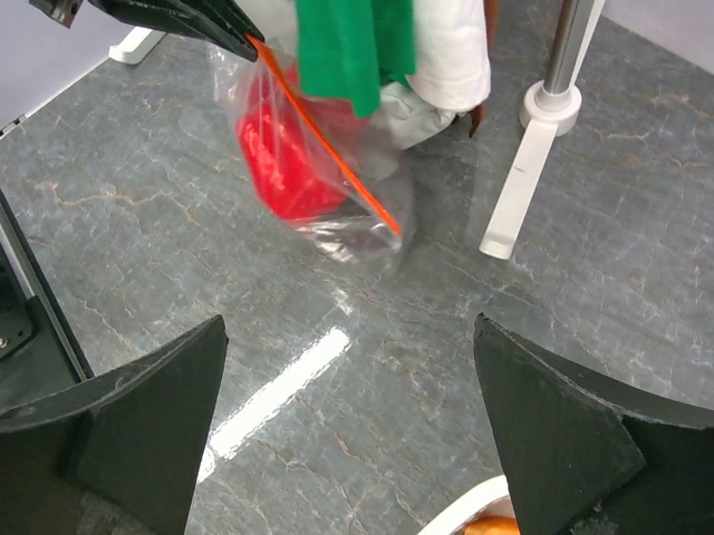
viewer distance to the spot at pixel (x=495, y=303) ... 40.8 centimetres
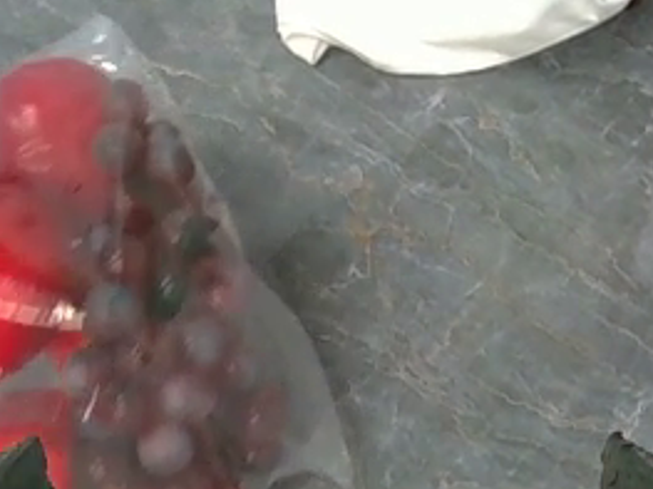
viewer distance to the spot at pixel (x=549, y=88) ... 48.7 centimetres
